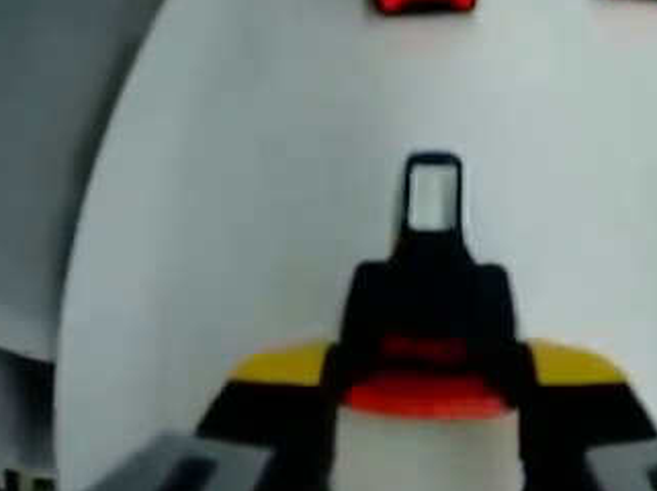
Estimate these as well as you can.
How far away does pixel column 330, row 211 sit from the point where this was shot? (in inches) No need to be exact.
About 7in
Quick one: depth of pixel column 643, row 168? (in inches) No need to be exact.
About 5in
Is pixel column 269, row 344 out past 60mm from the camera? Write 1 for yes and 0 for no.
1
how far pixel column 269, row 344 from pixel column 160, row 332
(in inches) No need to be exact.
About 2in
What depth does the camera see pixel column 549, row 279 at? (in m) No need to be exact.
About 0.14m
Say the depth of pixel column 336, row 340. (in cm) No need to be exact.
About 15cm
